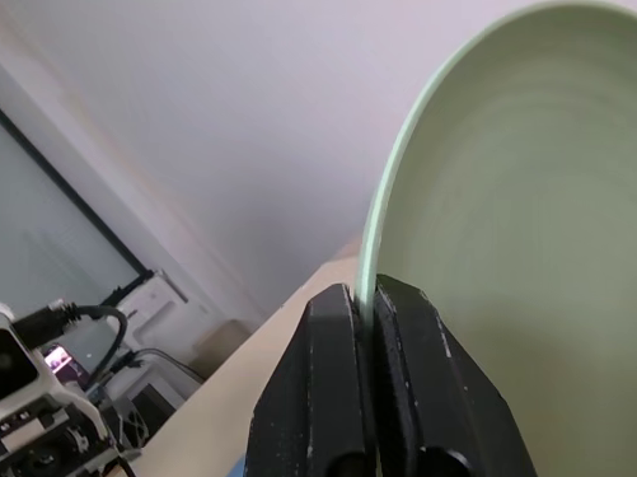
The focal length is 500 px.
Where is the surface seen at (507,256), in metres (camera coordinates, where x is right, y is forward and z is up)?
(0.052, 0.138, -0.005)

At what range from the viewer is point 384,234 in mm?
113

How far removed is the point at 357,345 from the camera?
7.1 cm

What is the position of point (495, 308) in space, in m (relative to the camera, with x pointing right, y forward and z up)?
(0.047, 0.133, -0.019)

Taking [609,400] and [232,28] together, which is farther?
[232,28]

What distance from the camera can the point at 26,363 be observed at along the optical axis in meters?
0.259

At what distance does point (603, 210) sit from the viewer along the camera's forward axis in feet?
0.515

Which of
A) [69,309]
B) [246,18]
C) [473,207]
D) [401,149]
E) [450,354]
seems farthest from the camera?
[246,18]

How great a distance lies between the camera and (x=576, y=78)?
0.476 feet

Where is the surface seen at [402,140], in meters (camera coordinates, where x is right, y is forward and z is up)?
(0.016, 0.099, 0.019)

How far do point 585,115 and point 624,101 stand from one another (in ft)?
0.048

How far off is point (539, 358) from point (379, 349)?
0.264 feet

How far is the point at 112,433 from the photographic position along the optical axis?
28.3 cm

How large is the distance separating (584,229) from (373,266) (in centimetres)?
9.5

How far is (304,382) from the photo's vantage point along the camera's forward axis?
67mm

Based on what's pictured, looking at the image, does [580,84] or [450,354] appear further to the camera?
[580,84]

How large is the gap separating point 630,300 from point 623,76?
0.068m

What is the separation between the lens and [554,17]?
5.03 inches

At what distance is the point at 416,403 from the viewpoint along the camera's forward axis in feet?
0.205

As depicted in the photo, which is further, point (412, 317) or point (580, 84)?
point (580, 84)

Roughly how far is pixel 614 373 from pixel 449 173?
83 millimetres

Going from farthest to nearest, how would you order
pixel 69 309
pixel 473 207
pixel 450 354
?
pixel 69 309 > pixel 473 207 > pixel 450 354

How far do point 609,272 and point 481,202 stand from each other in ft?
0.178
